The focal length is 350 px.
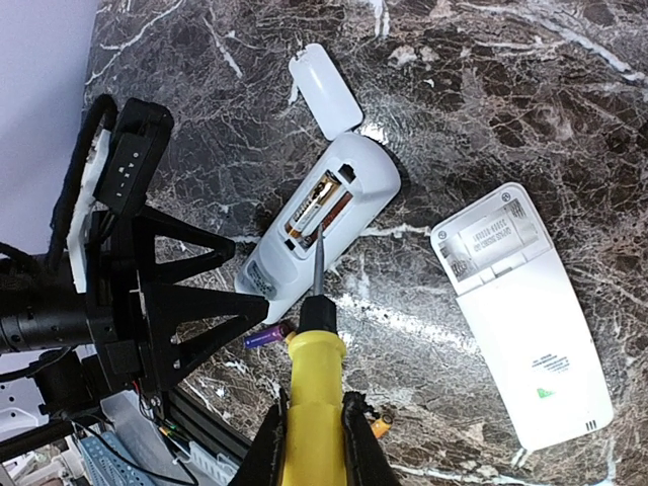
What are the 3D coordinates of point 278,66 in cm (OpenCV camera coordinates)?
(-2.4, -12.0, 21.3)

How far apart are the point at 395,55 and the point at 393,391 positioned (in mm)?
201

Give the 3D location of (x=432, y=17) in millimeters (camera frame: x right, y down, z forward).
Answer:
(64, -122, 153)

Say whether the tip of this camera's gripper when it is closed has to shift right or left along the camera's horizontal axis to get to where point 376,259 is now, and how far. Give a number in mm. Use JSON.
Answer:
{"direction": "right", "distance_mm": 35}

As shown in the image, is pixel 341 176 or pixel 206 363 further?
pixel 206 363

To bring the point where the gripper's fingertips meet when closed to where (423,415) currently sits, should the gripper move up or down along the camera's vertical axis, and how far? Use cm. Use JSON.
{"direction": "down", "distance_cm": 5.7}

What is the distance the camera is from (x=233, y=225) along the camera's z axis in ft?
0.847

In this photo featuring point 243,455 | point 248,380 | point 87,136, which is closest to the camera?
point 87,136

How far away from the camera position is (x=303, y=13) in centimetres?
19.5

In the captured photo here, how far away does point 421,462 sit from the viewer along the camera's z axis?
19.8 centimetres

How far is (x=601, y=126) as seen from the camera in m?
0.117

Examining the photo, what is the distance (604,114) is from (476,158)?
72 millimetres

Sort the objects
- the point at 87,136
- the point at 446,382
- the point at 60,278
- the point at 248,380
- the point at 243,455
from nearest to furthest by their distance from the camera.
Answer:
1. the point at 87,136
2. the point at 60,278
3. the point at 446,382
4. the point at 248,380
5. the point at 243,455

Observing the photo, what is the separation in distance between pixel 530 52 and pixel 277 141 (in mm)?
162

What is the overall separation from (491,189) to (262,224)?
15.2 cm

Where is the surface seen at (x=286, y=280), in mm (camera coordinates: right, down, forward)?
(-17, 23, 210)

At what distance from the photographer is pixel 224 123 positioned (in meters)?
0.249

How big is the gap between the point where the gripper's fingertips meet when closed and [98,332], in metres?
0.109

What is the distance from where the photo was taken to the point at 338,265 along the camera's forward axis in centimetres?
21.2

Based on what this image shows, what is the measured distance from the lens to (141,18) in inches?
12.01

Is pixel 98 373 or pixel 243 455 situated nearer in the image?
pixel 243 455

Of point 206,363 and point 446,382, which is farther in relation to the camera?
point 206,363

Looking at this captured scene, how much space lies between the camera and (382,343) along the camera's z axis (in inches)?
7.98

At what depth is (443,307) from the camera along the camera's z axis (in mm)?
178

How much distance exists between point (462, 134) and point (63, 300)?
22.2cm

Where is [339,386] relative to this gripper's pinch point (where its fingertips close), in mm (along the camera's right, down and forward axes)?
(7, -9, 4)

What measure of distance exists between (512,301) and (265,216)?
0.166 meters
